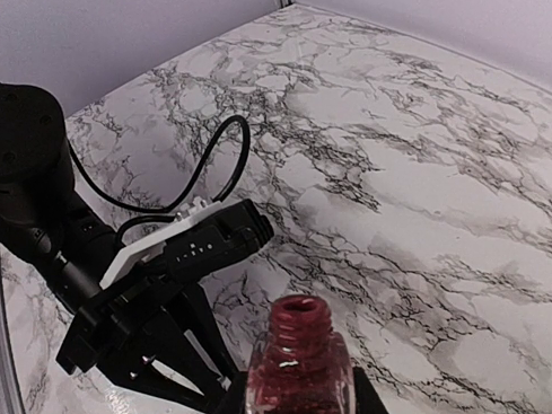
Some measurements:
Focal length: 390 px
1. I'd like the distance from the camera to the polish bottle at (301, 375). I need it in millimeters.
70 millimeters
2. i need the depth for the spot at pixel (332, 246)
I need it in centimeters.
34.0 centimeters
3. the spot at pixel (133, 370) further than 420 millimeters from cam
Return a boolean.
false
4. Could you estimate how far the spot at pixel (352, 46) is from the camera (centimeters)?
59.3 centimeters
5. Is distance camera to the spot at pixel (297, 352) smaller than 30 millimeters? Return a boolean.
false
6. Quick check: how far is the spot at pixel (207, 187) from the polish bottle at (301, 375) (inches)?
14.5 inches
